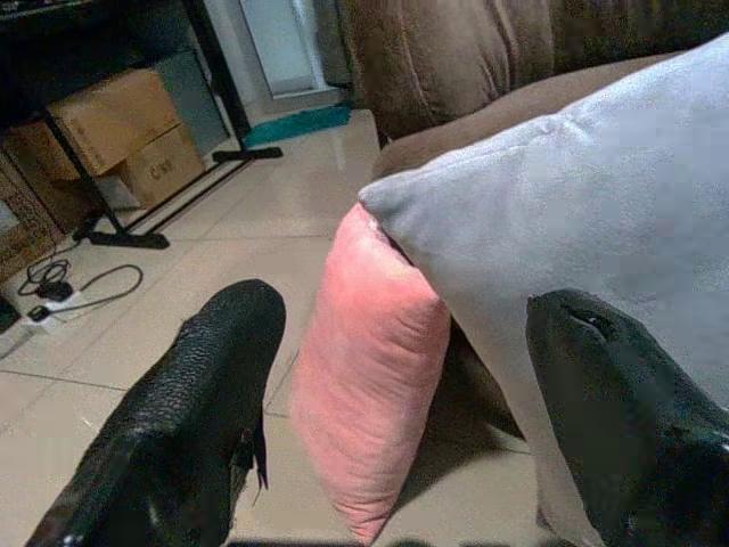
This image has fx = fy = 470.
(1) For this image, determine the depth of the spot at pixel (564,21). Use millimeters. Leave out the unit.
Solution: 713
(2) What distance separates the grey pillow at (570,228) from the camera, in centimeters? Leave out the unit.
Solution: 20.8
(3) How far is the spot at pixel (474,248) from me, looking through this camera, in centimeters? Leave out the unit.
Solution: 23.6
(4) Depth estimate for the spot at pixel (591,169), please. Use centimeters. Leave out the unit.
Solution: 20.5
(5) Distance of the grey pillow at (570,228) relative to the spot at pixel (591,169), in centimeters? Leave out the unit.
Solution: 2.8
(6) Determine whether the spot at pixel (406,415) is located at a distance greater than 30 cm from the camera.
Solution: Yes
